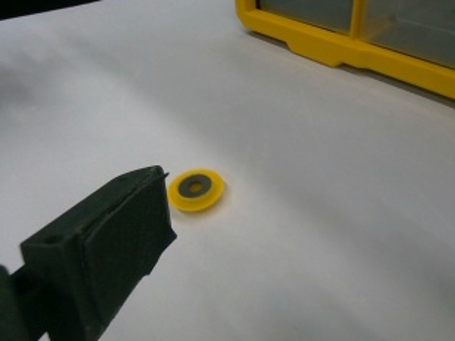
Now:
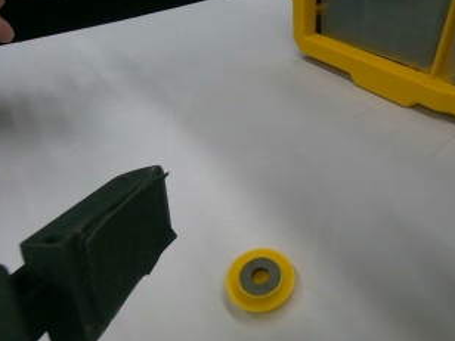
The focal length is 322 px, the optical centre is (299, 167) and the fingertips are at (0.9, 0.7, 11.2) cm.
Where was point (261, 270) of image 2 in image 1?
[197, 182]
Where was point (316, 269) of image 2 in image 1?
[243, 183]
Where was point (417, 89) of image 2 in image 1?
[340, 49]
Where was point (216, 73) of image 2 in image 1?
[165, 46]
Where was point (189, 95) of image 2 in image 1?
[140, 65]
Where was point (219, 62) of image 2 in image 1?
[168, 38]
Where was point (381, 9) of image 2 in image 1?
out of view
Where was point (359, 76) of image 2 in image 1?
[294, 43]
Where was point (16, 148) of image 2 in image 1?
out of view
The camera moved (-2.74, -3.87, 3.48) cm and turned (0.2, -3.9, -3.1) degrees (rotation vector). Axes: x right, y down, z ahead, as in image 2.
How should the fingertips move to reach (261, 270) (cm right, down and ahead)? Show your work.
Match in image 1: (197, 182)
Lens distortion: small
Corrected for the turn = (197, 182) rotated by (-0.2, 3.9, 3.1) degrees = (220, 178)
Parallax in y = 178 - 270 = -92 px
Pixels from centre = 178 - 167 = 11 px
Depth = (focal length × move down - pixels from centre × move ahead) / parallax = (322 × (-3.87) - 11 × 3.48) / (-92) = (-1246.14 - 38.28) / (-92) = -1284.42 / (-92) = 14.0 cm
Right of the camera = (x - centre x) × depth / focal length = (261 - 299) × 14.0 / 322 = -1.7 cm
Down from the camera = (y - centre y) × depth / focal length = (270 - 167) × 14.0 / 322 = 4.5 cm
Offset = (right, down, depth) - fingertips = (-1.7, 4.5, 14.0) - (0.9, 0.7, 11.2) = (-2.6, 3.8, 2.8) cm
If I closed now, would that point be between the fingertips? no
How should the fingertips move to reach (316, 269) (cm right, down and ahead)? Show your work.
Match in image 1: (243, 183)
Lens distortion: small
Corrected for the turn = (243, 183) rotated by (-0.2, 3.9, 3.1) degrees = (265, 182)
Parallax in y = 182 - 269 = -87 px
Pixels from centre = 182 - 167 = 15 px
Depth = (focal length × move down - pixels from centre × move ahead) / parallax = (322 × (-3.87) - 15 × 3.48) / (-87) = (-1246.14 - 52.2) / (-87) = -1298.34 / (-87) = 14.9 cm
Right of the camera = (x - centre x) × depth / focal length = (316 - 299) × 14.9 / 322 = 0.8 cm
Down from the camera = (y - centre y) × depth / focal length = (269 - 167) × 14.9 / 322 = 4.7 cm
Offset = (right, down, depth) - fingertips = (0.8, 4.7, 14.9) - (0.9, 0.7, 11.2) = (-0.1, 4.0, 3.7) cm
If I closed now, would that point be between the fingertips? no
